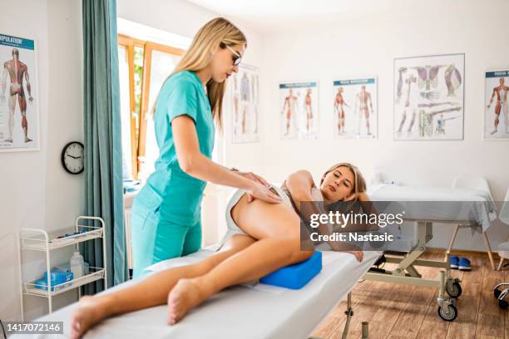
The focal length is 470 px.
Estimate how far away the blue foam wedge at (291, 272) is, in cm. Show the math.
Opposite edges: (259, 283), (321, 252)
Actual size ≈ 21.1 cm
Size in the image = √((321 - 259)² + (283 - 252)²) = 69 px
Depth = focal length · actual size / size in the image = 470 · 21.1 / 69 = 143.7 cm
